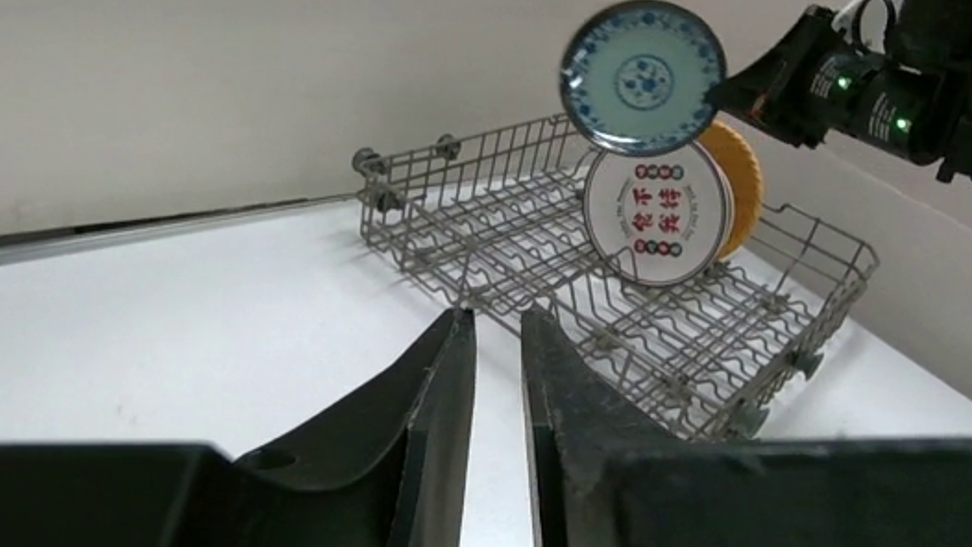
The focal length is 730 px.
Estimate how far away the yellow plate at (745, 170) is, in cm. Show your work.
True size ≈ 13.8 cm
Edge pixels: (725, 125), (744, 243)
Size in the image = sqrt((744 - 725)^2 + (243 - 125)^2) = 120 px
Depth = focal length * true size / size in the image = 730 * 13.8 / 120 = 84.0 cm
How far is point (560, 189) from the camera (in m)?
0.985
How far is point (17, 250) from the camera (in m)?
0.655
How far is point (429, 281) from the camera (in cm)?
75.2
